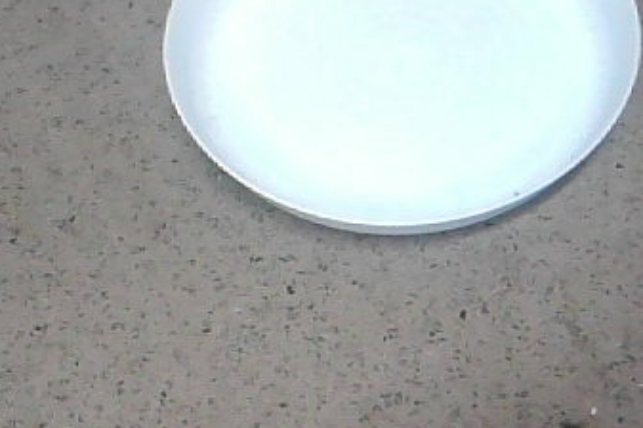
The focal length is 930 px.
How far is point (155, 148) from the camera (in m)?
0.37
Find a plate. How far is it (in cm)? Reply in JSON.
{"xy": [395, 60], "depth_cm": 37.8}
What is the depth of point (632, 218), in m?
0.34
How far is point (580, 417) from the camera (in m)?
0.30
